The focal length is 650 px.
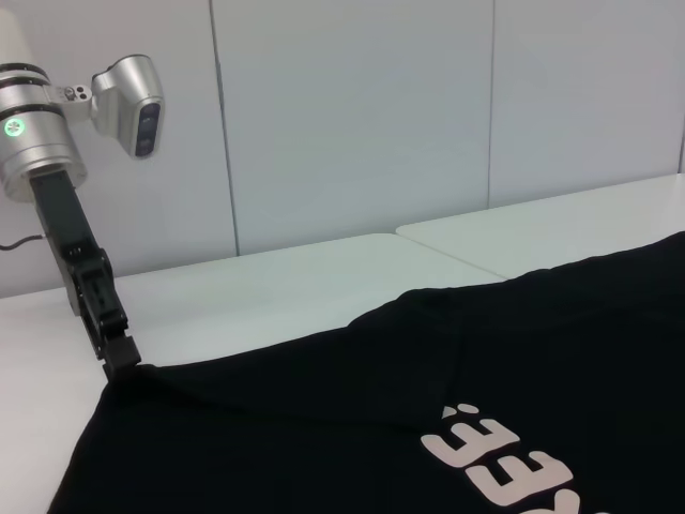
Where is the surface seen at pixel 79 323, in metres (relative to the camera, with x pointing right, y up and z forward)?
(-0.251, -0.061, 0.611)

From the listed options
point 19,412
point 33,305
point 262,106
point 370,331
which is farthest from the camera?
point 262,106

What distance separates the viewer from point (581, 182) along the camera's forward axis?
1.040 m

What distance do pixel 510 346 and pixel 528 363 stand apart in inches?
1.23

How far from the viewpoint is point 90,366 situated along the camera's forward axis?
0.523 m

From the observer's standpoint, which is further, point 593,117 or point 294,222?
point 593,117

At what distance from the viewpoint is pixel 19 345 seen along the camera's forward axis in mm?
571

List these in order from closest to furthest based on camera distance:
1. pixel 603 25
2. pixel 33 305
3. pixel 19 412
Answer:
pixel 19 412 < pixel 33 305 < pixel 603 25

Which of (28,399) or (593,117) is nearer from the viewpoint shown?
(28,399)

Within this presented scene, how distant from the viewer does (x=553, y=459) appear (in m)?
0.373

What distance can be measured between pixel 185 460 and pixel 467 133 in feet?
2.184

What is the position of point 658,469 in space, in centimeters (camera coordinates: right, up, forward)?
(17.1, -11.6, 36.1)

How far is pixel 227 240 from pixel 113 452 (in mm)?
434

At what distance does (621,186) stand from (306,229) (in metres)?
0.544

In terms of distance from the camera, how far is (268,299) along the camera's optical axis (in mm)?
646

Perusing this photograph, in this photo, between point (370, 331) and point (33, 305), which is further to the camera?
point (33, 305)

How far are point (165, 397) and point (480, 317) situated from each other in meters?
0.275

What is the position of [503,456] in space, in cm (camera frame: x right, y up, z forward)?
(8.9, -11.5, 37.7)

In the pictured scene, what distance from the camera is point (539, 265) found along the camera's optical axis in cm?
70.6

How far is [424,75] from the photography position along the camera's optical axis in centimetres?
86.3

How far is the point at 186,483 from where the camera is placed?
36.4 centimetres

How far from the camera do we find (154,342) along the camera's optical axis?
56.1 cm

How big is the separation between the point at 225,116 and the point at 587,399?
0.518 metres
